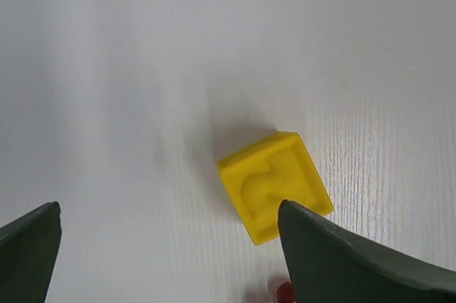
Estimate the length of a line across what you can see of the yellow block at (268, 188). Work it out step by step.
Actual size ≈ 5.5 cm
Opposite edges: (234, 206), (315, 166)
Size in the image = √((315 - 234)² + (206 - 166)²) = 90 px
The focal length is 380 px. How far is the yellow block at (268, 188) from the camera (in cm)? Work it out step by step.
Distance = focal length × actual size / size in the image = 380 × 5.5 / 90 = 23.2 cm
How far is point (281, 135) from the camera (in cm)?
25.0
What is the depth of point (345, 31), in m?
0.27
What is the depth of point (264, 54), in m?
0.27
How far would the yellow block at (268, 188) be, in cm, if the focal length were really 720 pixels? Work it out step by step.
Distance = focal length × actual size / size in the image = 720 × 5.5 / 90 = 44.0 cm
